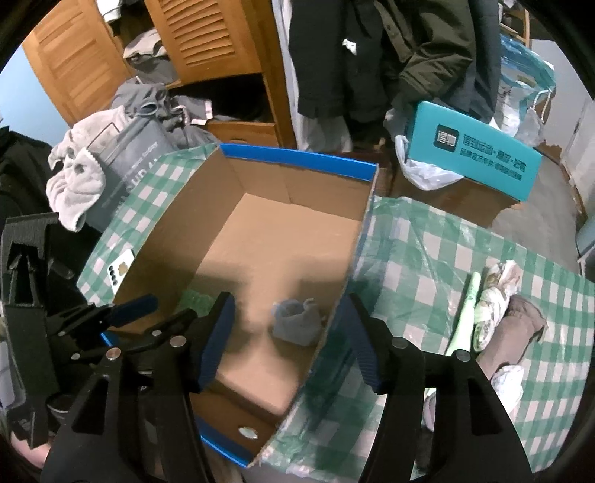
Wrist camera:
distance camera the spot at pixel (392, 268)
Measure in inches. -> 10.6 inches
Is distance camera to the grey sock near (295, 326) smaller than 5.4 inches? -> no
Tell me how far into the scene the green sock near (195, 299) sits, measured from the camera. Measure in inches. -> 12.2 inches
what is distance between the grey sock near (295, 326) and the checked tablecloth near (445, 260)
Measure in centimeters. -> 22.6 centimeters
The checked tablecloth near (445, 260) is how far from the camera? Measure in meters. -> 0.267 meters
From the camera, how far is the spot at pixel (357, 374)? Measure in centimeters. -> 21.7 centimeters
